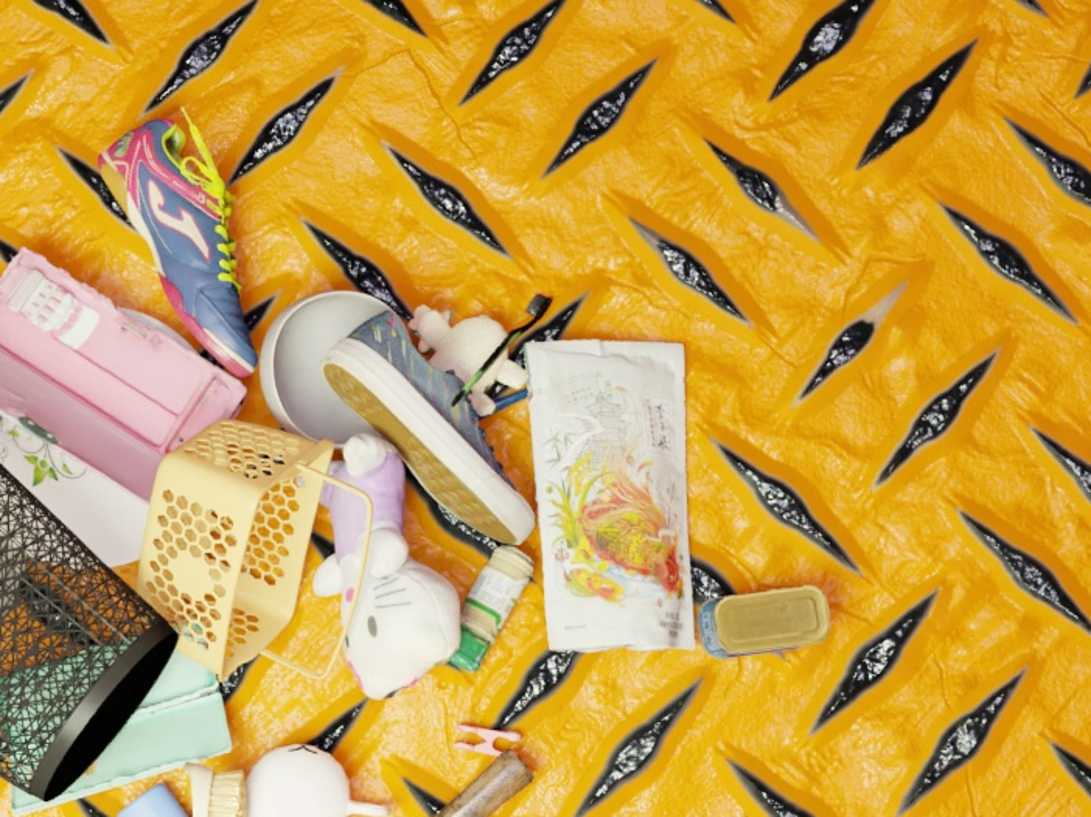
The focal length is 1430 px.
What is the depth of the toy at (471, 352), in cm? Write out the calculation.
Edge pixels: (411, 319), (496, 408)
Actual size ≈ 10.6 cm
Size in pixels = √((496 − 411)² + (408 − 319)²) = 123 px
Distance from the camera = focal length × actual size / size in pixels = 1430 × 10.6 / 123 = 123.2 cm
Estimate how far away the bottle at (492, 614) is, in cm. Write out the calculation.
Edge pixels: (520, 549), (452, 666)
Actual size ≈ 11.5 cm
Size in pixels = √((520 − 452)² + (666 − 549)²) = 135 px
Distance from the camera = focal length × actual size / size in pixels = 1430 × 11.5 / 135 = 121.8 cm
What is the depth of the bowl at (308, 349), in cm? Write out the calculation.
Edge pixels: (335, 290), (335, 444)
Actual size ≈ 13.1 cm
Size in pixels = 444 − 290 = 154 px
Distance from the camera = focal length × actual size / size in pixels = 1430 × 13.1 / 154 = 121.6 cm
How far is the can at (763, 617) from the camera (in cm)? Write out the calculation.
Edge pixels: (697, 631), (829, 614)
Actual size ≈ 11.2 cm
Size in pixels = √((829 − 697)² + (631 − 614)²) = 133 px
Distance from the camera = focal length × actual size / size in pixels = 1430 × 11.2 / 133 = 120.4 cm
